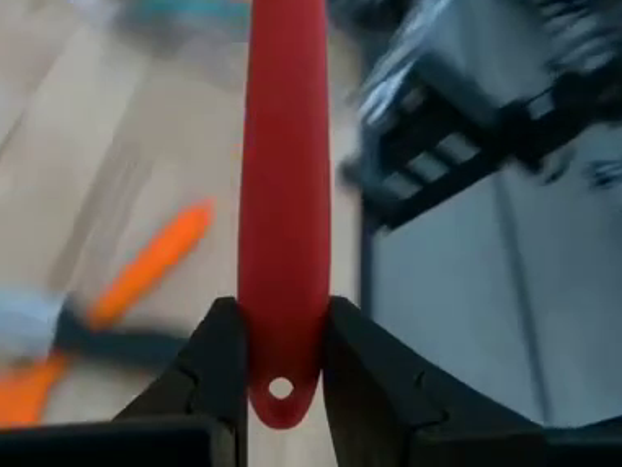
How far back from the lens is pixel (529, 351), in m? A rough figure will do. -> Pixel (529, 351) sits 2.01 metres from the camera.
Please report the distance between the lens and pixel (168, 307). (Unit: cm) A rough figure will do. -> The estimated depth of pixel (168, 307) from the camera is 25 centimetres.
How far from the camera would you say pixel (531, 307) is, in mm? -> The estimated depth of pixel (531, 307) from the camera is 2174 millimetres.
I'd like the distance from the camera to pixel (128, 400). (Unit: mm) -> Pixel (128, 400) sits 220 millimetres from the camera.
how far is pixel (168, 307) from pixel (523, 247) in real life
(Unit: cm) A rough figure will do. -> distance from pixel (523, 247) to pixel (168, 307) is roughly 234 centimetres
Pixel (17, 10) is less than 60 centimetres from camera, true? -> yes
